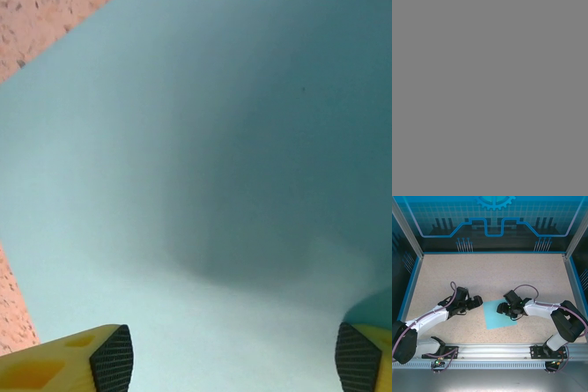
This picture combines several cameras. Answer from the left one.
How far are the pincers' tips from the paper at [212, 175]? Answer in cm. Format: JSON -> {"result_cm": 4.6}
